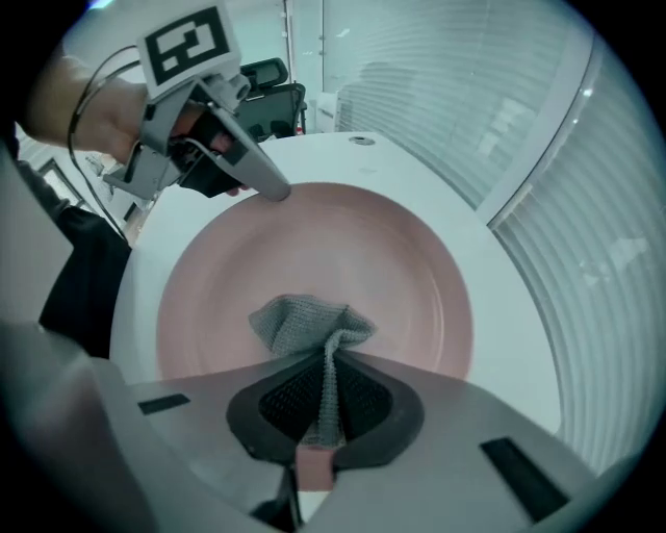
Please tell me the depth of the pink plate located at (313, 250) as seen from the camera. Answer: 16.0 cm
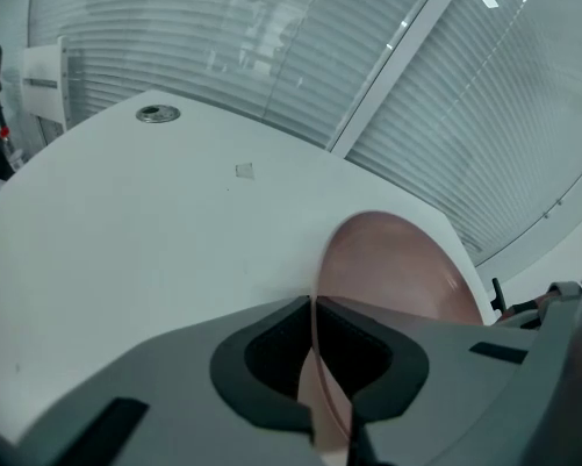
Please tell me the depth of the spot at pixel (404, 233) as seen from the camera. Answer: 18.5 cm
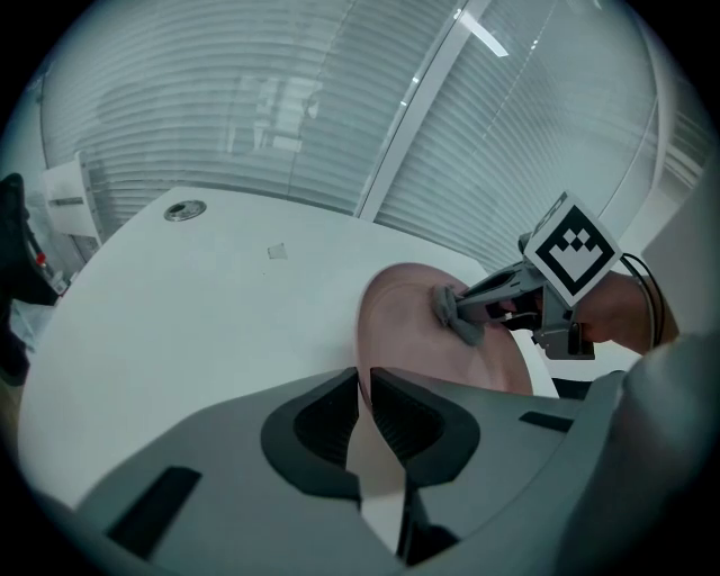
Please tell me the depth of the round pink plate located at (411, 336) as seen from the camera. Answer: 15.9 cm
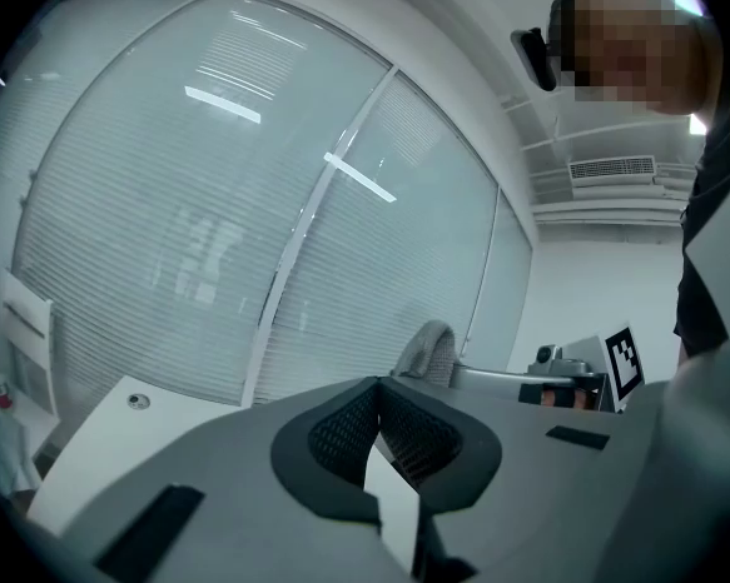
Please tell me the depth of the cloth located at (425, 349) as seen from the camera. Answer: 11.7 cm
